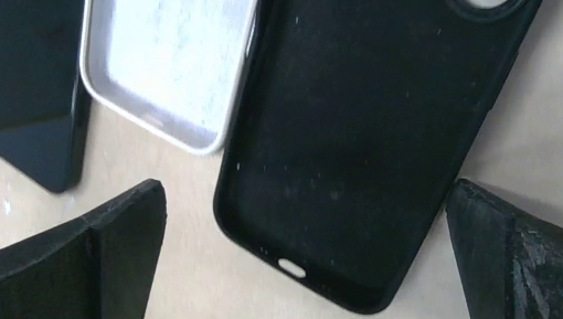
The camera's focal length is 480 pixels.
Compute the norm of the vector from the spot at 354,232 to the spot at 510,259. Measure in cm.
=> 7.1 cm
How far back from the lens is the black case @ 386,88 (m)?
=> 0.147 m
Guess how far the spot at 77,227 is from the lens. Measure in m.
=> 0.105 m
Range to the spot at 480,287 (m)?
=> 0.120 m
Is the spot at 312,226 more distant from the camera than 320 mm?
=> no
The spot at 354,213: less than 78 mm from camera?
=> no
